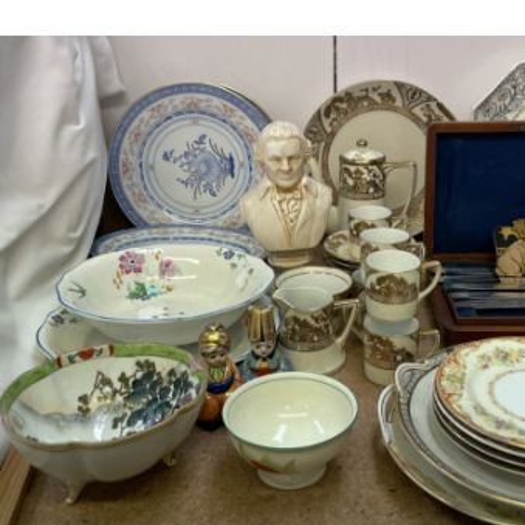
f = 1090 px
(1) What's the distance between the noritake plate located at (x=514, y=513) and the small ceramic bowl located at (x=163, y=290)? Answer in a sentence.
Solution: I get 48.5 cm.
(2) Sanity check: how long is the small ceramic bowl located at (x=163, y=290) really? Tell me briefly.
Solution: 22.9 cm end to end.
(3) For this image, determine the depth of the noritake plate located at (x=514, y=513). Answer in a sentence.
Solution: It's 89.3 cm away.
